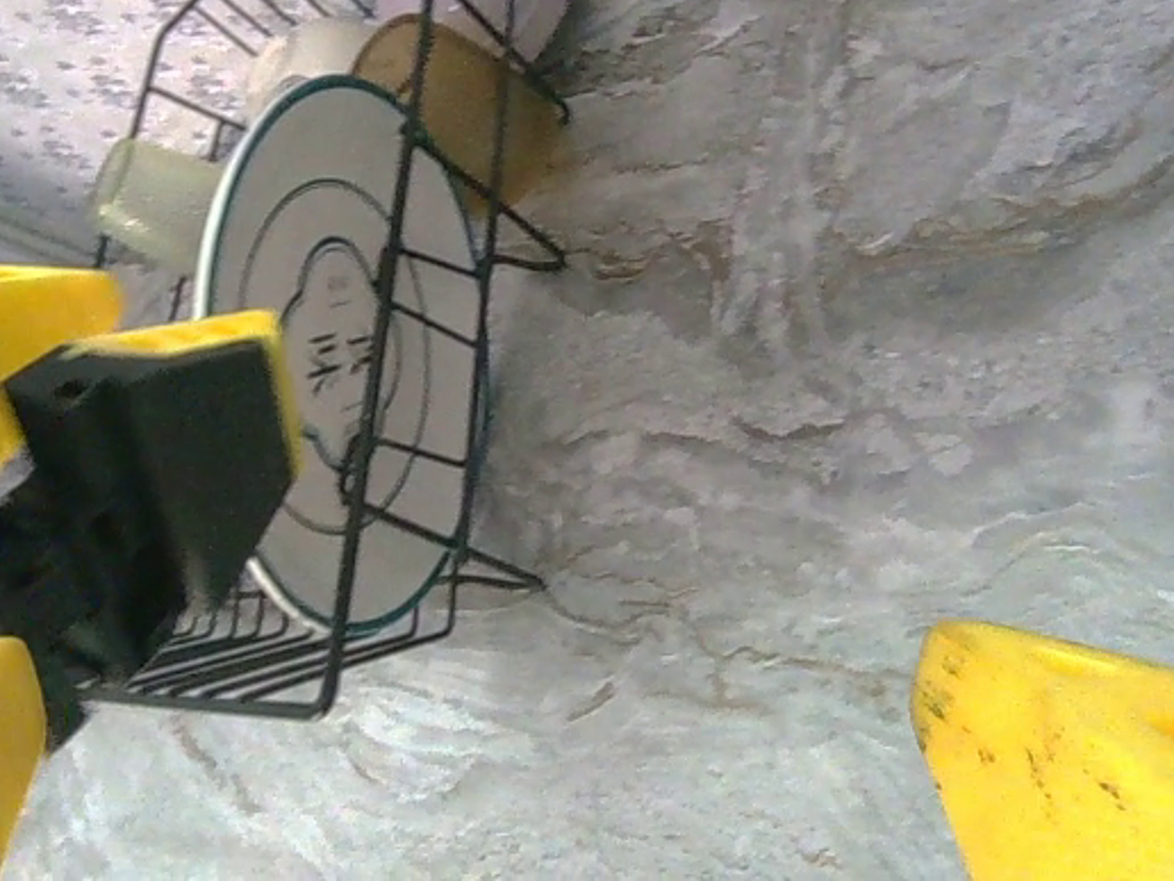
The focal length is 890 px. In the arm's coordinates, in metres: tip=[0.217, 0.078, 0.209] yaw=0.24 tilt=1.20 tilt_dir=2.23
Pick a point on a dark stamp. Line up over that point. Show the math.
Dark stamp: pixel (340, 358)
Going straight down, the gripper lands at: (1096, 788)
Gap right in the image ≈ -0.173 m
Gap up in the image ≈ 0.158 m
Image right, in the arm's axes = (cos(yaw), sin(yaw)) = (cos(0.24), sin(0.24)) = (0.971, 0.238)
Image up, in the arm's axes = (-sin(yaw), cos(yaw)) = (-0.238, 0.971)
Move = gap right * image right + gap up * image up = -0.173 * (0.971, 0.238) + 0.158 * (-0.238, 0.971) = (-0.206, 0.112) m
New position = tip + move = (0.217, 0.078) + (-0.206, 0.112) = (0.011, 0.190) m
Distance to move = sqrt((-0.206)^2 + 0.112^2) = 0.234 m
Lined up before the move (within 0.02 m)? 0.234 >= 0.02, so no
